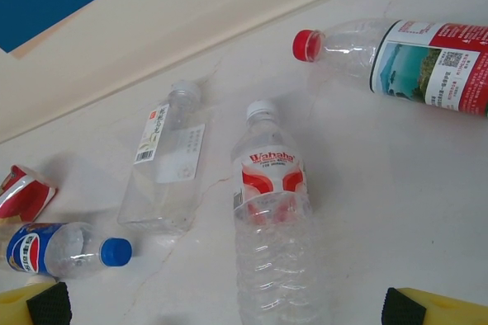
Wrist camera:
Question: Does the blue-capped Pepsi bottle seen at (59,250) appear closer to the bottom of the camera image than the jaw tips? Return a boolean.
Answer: False.

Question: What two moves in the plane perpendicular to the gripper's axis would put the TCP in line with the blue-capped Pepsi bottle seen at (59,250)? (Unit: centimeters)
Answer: Left by 18.3 centimeters; down by 15.4 centimeters.

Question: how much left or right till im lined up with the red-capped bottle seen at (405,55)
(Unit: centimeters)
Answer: Right by 14.6 centimeters.

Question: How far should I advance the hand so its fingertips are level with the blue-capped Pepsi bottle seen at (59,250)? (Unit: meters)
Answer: 0.215 meters.

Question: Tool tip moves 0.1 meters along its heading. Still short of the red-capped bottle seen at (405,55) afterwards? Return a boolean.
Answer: True

